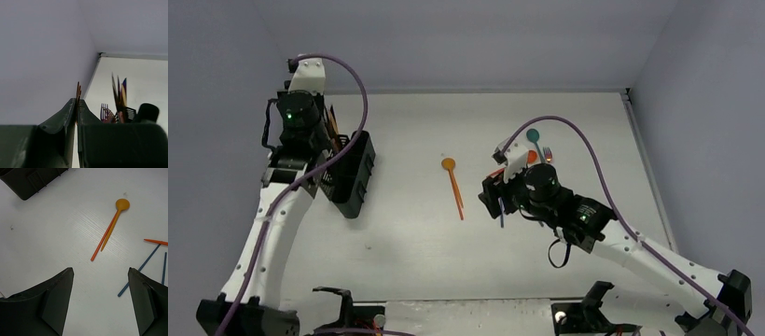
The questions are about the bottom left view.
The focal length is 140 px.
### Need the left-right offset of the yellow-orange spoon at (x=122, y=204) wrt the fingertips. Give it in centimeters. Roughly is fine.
right by 6 centimeters

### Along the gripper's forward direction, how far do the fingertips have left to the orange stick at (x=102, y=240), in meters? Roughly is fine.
0.19 meters

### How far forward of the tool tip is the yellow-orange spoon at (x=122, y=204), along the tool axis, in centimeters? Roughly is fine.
28 centimeters

